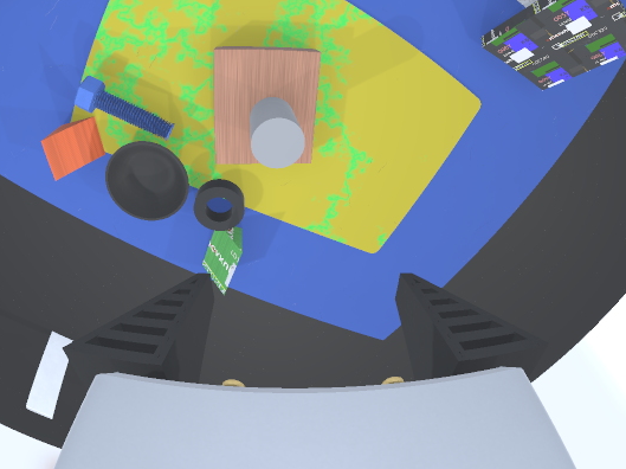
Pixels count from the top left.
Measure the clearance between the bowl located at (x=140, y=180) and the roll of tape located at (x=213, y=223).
12 mm.

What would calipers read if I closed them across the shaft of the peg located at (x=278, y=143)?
42 mm.

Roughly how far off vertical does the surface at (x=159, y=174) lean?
90 deg.

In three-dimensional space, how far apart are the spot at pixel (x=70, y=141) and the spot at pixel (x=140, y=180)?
92 mm.

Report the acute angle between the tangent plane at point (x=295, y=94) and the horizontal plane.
0 deg.

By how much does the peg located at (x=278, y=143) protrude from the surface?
68 mm.

